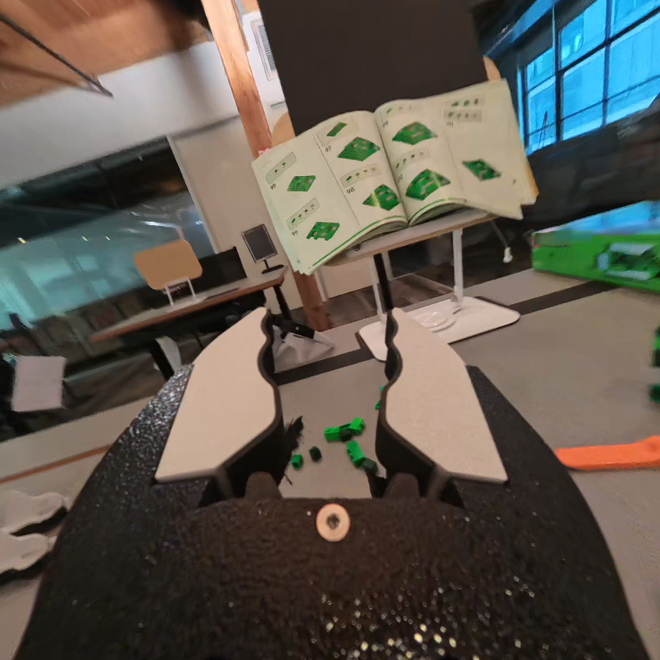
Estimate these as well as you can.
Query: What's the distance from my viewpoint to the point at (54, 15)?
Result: The point at (54, 15) appears at a camera distance of 2589 mm.
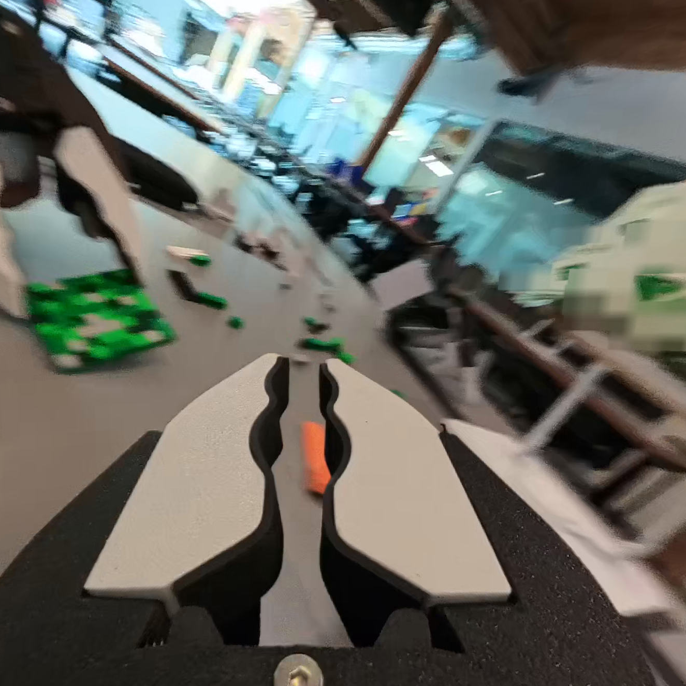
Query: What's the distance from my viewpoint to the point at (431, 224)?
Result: The point at (431, 224) appears at a camera distance of 4026 mm.
